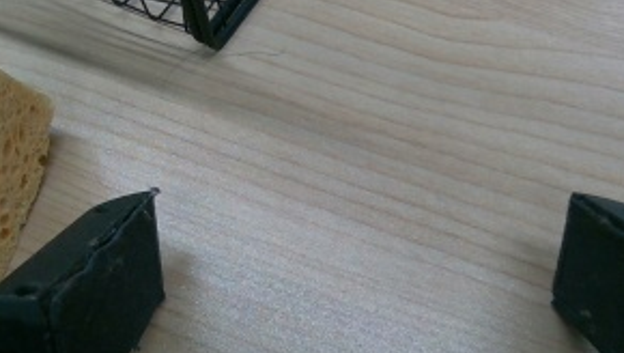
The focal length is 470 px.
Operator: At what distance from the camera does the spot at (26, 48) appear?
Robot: 136 mm
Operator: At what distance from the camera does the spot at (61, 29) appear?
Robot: 139 mm
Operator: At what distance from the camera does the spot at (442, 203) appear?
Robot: 109 mm
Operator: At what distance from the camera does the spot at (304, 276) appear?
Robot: 101 mm
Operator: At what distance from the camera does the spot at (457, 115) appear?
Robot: 121 mm
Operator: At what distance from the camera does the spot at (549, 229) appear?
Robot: 105 mm
